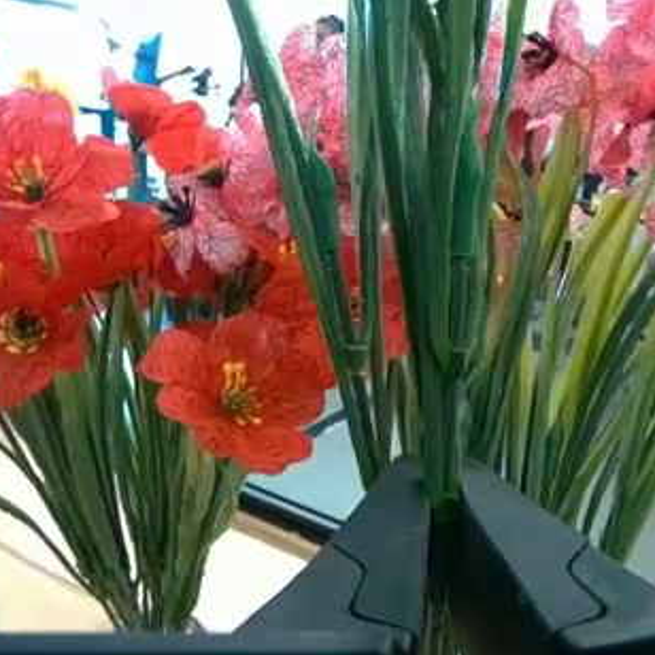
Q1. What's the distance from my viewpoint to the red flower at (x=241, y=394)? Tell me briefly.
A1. The camera is separated from the red flower at (x=241, y=394) by 0.137 m.

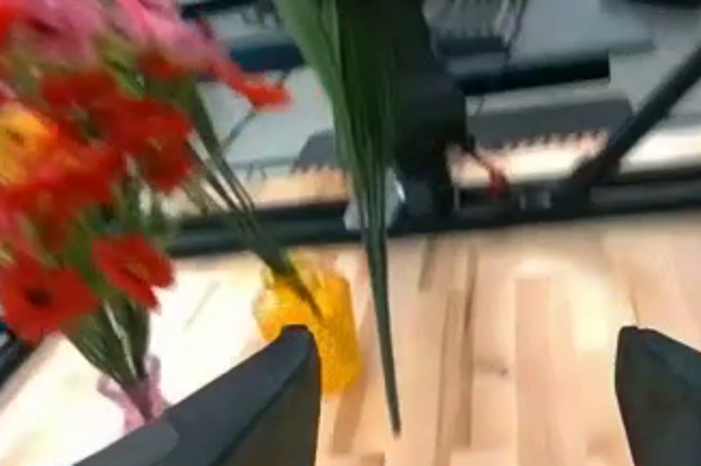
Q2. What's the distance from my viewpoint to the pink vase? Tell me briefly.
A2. The camera is separated from the pink vase by 0.408 m.

